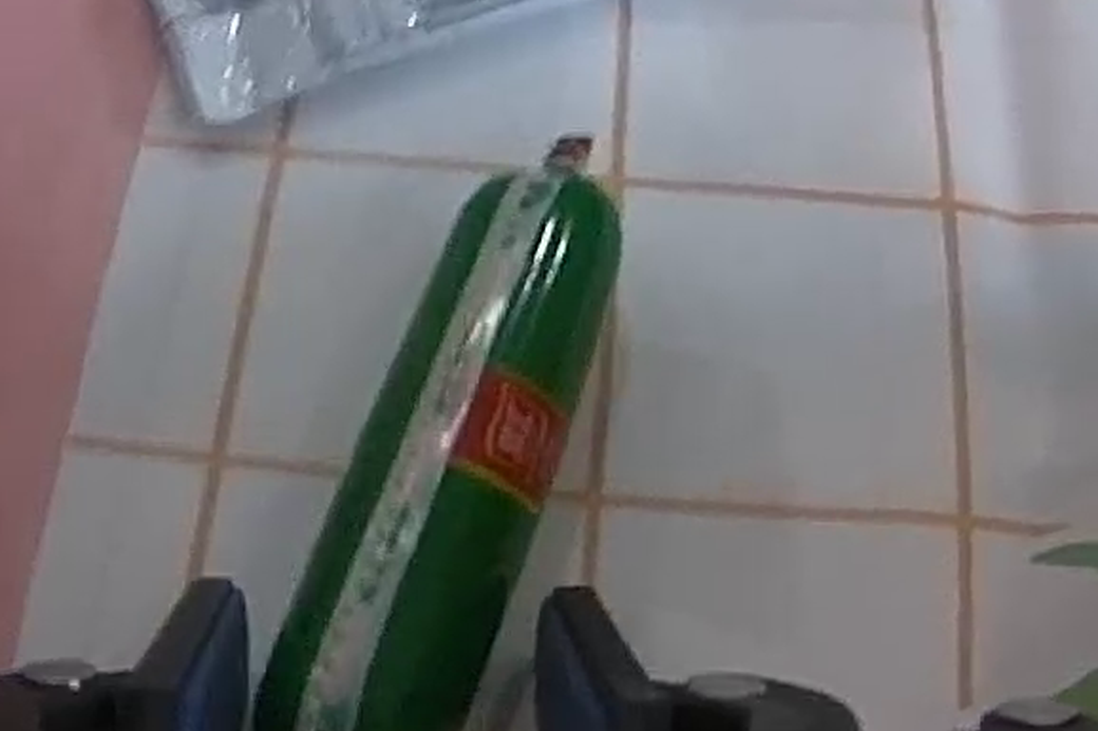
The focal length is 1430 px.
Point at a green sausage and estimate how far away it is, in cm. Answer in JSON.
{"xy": [392, 625], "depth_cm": 14.1}
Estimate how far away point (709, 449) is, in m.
0.183
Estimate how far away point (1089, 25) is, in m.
0.215
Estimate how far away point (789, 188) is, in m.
0.202
